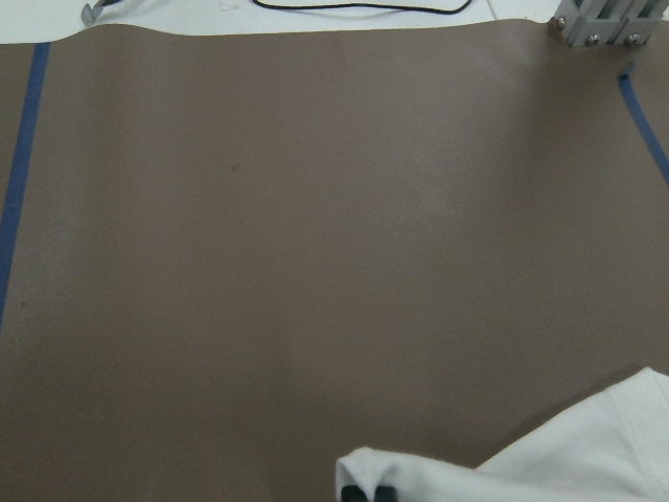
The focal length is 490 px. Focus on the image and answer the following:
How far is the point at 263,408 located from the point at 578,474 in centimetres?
14.7

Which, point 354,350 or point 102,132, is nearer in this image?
point 354,350

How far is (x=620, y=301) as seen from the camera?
26.8 cm

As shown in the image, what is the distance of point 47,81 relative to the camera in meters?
0.31

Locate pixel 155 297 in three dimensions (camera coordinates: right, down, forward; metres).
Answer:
(-0.092, 0.022, 0.250)

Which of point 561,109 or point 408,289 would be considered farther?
point 561,109

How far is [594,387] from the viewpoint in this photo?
24.5cm

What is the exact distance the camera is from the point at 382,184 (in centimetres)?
29.4

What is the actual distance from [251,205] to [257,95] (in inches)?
3.37

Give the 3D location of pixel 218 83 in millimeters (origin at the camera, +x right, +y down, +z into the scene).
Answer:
(-77, -113, 322)

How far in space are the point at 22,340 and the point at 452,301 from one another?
0.710ft

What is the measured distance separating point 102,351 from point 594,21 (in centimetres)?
37.6

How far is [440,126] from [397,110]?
3.0 cm

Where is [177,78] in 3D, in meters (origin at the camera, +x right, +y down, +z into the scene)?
(-0.104, -0.115, 0.321)

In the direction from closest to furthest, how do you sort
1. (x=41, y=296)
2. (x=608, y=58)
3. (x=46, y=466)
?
(x=46, y=466)
(x=41, y=296)
(x=608, y=58)

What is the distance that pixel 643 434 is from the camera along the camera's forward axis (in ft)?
0.76

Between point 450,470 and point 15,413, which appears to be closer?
point 450,470

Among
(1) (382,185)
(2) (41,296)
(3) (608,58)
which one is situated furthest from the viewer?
(3) (608,58)

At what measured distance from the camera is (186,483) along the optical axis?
0.21m

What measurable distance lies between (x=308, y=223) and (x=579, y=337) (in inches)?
6.22

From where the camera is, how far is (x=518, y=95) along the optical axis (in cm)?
33.7

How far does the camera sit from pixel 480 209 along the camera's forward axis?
0.29m

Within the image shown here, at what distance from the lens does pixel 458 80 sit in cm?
34.0
